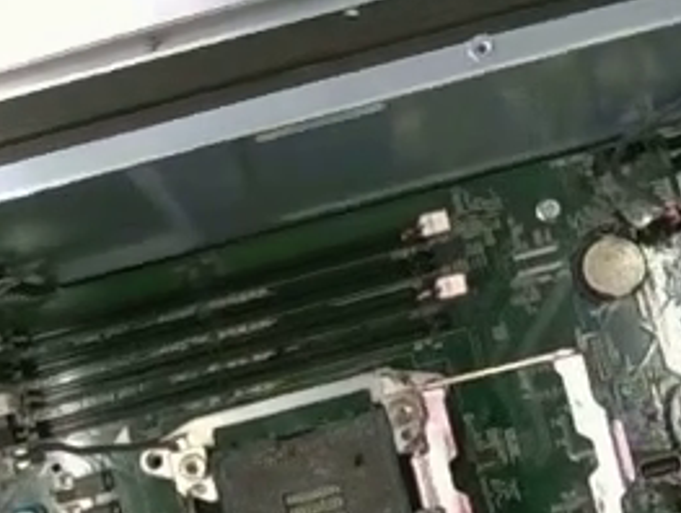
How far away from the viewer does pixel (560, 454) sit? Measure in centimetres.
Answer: roughly 33.2 centimetres
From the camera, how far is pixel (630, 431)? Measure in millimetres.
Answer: roughly 332 millimetres
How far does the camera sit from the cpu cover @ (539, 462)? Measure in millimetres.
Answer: roughly 331 millimetres
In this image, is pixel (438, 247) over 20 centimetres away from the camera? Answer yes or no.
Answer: yes
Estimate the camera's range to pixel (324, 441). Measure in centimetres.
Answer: roughly 32.8 centimetres
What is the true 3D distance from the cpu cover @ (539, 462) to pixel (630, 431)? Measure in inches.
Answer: roughly 1.2 inches
